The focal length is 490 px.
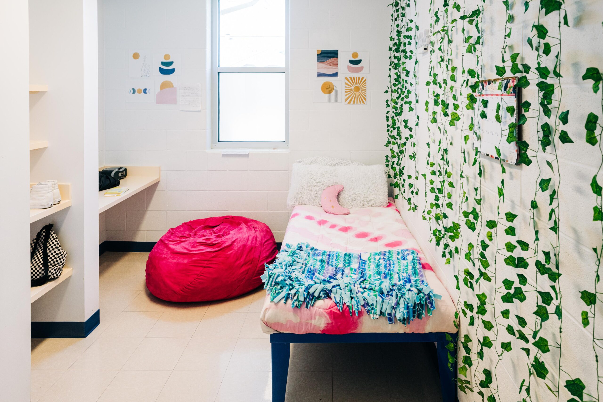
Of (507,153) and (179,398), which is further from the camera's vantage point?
(179,398)

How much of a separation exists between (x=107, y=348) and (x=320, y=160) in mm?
2265

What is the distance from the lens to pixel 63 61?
2682mm

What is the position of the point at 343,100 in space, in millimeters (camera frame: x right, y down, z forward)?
(364, -870, 4234)

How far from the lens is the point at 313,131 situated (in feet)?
14.1

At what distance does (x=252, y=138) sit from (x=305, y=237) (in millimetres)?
1732

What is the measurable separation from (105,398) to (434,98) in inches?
85.6

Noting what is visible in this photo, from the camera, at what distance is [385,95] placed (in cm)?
422

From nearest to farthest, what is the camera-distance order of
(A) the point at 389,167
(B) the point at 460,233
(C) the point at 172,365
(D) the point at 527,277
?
(D) the point at 527,277
(B) the point at 460,233
(C) the point at 172,365
(A) the point at 389,167

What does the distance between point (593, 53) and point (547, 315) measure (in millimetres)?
628

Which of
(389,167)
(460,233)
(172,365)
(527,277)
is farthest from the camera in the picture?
(389,167)

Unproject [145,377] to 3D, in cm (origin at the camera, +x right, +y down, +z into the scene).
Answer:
(-78, 89, 245)

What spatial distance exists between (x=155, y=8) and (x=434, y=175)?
298 cm

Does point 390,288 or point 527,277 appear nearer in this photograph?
point 527,277

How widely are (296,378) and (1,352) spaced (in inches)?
51.2

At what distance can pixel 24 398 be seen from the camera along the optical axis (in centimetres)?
204

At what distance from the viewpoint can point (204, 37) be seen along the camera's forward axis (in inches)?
166

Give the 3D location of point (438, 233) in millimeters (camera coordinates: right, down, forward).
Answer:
(690, 164, 2465)

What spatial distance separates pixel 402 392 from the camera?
232cm

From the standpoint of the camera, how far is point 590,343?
108 centimetres

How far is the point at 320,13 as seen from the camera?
4168 mm

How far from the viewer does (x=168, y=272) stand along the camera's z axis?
10.9ft

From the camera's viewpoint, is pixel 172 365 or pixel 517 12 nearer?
pixel 517 12
